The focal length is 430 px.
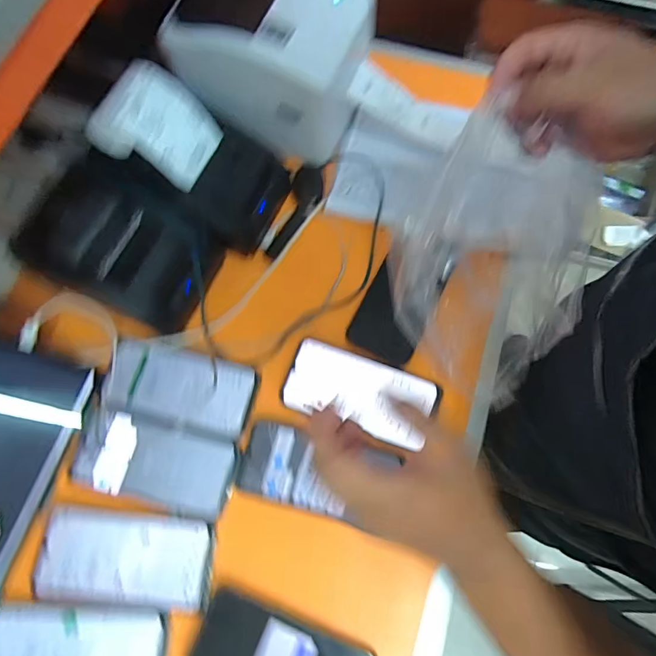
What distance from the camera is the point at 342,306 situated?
51.2 cm

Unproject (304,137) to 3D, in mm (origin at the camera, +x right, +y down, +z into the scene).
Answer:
(-29, -238, 543)

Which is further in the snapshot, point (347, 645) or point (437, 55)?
point (437, 55)

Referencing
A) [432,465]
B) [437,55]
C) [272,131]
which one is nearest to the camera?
[432,465]

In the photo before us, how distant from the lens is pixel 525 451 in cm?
50.2

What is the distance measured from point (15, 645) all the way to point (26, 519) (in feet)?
0.356

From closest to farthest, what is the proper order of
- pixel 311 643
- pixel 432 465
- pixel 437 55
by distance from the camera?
pixel 432 465 < pixel 311 643 < pixel 437 55

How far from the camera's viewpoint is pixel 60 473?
455mm

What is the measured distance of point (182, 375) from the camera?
488mm

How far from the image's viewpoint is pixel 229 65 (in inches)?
18.37

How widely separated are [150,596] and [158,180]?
0.423 m

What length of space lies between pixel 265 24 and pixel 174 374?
1.303 ft

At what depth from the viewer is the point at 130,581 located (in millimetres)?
425

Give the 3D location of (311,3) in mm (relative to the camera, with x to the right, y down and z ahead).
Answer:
(-18, -370, 495)

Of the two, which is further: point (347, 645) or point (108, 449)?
point (108, 449)

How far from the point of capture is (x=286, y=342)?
50.0cm

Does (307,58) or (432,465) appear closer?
(432,465)

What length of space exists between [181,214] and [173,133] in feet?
0.280

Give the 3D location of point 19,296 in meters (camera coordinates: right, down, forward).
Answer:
(-0.362, -0.037, 0.512)

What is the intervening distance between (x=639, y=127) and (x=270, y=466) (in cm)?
42.7

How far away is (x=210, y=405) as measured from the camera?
0.479 m

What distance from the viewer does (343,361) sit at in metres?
0.491

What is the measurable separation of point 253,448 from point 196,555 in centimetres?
11.4
